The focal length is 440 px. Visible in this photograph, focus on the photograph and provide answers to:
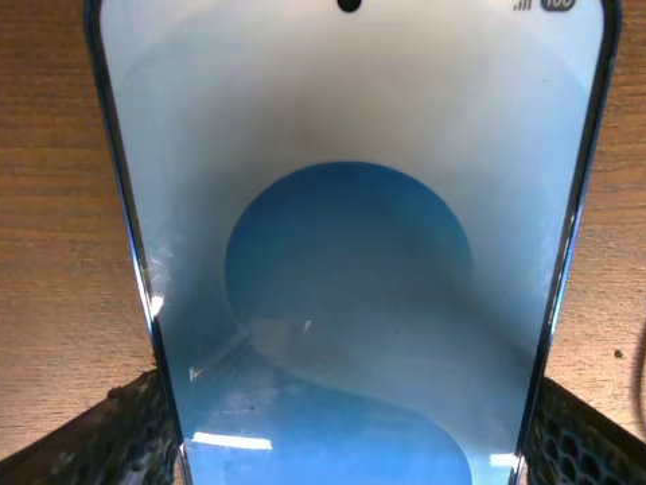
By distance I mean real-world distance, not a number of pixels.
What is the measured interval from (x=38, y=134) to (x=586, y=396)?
0.814ft

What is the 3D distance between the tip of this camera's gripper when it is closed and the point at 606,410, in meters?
0.158

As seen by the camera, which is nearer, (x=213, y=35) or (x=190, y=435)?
(x=213, y=35)

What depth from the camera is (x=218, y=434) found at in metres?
0.090

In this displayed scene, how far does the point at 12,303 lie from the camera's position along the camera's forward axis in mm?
186

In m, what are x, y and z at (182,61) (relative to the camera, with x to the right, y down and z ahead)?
(-0.020, -0.026, 0.065)

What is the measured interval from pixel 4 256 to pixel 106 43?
6.01 inches

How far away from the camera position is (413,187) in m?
0.070

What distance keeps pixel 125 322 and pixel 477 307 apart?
15.5cm

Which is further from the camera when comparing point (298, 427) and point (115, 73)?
point (298, 427)

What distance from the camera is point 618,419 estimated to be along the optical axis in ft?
0.614

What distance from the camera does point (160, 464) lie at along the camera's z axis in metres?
0.093

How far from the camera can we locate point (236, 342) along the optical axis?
0.272ft

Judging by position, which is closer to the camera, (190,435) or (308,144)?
(308,144)

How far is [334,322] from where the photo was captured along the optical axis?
79 millimetres

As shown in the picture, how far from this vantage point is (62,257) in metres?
0.180

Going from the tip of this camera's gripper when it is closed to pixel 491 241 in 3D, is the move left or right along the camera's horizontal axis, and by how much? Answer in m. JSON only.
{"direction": "right", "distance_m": 0.021}

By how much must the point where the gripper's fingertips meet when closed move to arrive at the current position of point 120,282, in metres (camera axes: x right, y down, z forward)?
(-0.088, -0.018, 0.087)

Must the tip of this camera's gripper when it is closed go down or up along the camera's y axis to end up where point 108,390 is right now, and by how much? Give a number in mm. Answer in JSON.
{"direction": "down", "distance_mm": 29}

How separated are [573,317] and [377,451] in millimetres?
130

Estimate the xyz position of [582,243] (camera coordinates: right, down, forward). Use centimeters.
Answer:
(10.6, 0.0, 16.9)

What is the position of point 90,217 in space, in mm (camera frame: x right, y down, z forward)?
(-89, -10, 176)

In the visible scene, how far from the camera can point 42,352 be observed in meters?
0.190

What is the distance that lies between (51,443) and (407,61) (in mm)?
76

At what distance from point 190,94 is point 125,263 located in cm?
13.0
